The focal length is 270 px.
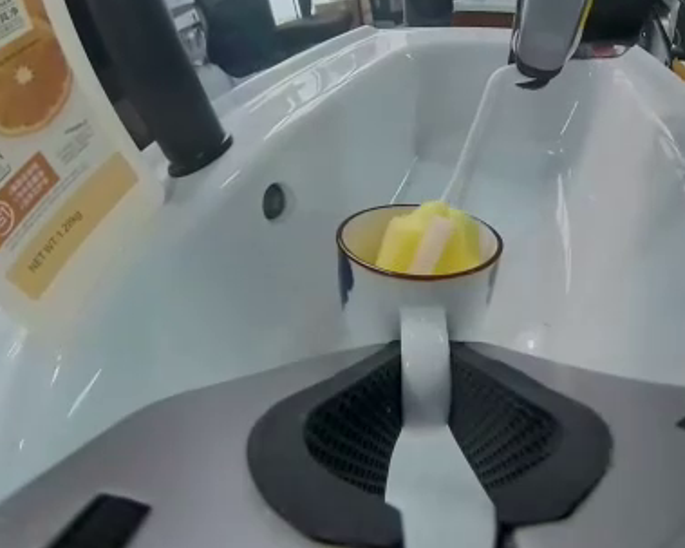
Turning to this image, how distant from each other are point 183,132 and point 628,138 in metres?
0.308

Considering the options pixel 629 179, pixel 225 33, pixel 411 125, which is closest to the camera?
pixel 629 179

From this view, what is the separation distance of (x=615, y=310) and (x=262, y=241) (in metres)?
0.222

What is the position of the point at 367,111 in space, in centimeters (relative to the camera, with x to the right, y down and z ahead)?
(1.6, -14.2, 21.4)

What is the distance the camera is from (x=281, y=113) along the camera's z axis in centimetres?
18.2

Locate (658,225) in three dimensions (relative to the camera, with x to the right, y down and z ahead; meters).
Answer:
(0.173, -0.017, 0.086)

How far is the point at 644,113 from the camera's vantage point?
3.72 inches

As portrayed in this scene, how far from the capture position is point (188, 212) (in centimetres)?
13.6

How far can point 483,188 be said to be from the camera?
0.787ft

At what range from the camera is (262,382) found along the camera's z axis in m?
0.185

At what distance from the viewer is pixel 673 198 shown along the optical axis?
0.244ft

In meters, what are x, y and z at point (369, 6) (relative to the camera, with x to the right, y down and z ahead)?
(0.096, -2.966, 2.191)

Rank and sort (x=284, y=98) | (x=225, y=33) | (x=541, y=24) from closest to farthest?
1. (x=541, y=24)
2. (x=284, y=98)
3. (x=225, y=33)

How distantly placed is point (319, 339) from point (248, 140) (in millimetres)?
148

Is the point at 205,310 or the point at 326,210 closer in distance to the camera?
the point at 205,310

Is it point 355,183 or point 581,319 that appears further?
point 355,183

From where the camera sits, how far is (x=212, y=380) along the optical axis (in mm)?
159

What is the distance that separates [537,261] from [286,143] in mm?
208

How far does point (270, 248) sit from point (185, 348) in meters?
0.071

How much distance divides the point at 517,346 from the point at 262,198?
190 millimetres

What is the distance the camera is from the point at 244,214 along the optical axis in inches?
6.01

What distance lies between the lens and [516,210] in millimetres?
214

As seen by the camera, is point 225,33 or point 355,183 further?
point 225,33
